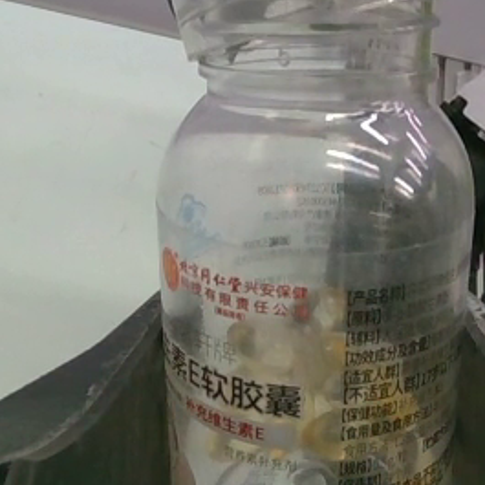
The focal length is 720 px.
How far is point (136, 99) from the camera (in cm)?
68.9
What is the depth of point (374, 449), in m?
0.111
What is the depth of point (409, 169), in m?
0.104
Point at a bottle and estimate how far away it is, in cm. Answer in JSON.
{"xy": [315, 196], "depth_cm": 10.1}
